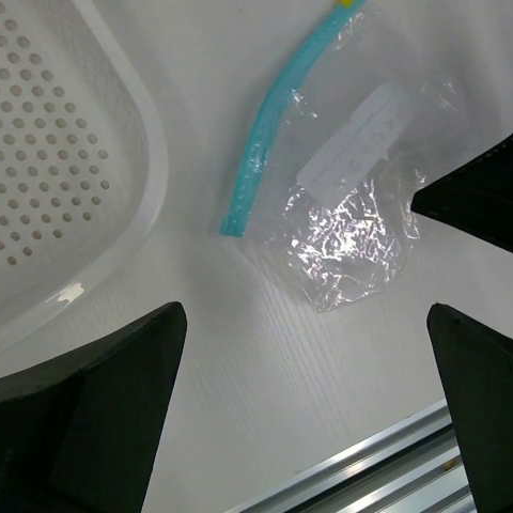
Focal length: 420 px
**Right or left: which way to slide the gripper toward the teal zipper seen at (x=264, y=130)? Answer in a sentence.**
The answer is left.

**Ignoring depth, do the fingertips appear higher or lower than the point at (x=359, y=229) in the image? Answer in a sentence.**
In the image, the fingertips appear lower than the point at (x=359, y=229).

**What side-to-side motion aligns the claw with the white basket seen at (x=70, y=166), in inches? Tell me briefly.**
Maybe 6.4 in to the left.

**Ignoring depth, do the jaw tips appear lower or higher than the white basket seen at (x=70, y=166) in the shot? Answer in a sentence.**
The jaw tips are lower in the shot.

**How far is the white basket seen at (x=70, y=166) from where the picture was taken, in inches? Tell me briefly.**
Close to 10.9 in.

